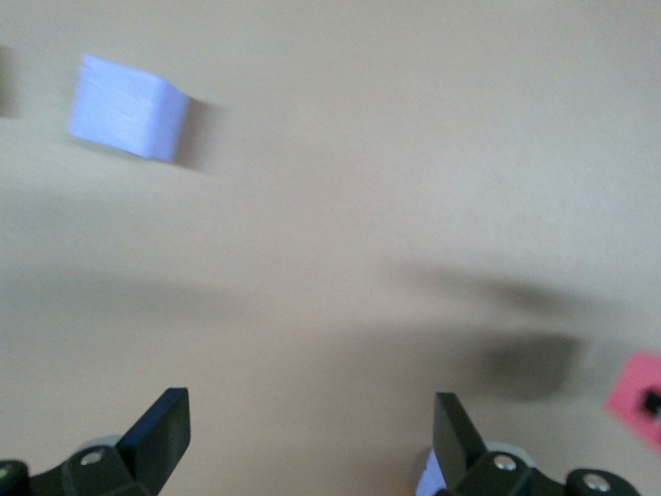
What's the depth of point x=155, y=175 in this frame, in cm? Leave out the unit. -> 39.0
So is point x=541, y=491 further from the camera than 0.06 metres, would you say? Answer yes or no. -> yes
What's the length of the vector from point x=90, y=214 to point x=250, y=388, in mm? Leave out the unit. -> 227
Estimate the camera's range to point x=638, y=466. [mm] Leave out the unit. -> 454
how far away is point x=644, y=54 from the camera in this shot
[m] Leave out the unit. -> 0.399
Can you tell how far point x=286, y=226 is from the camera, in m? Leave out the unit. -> 0.402
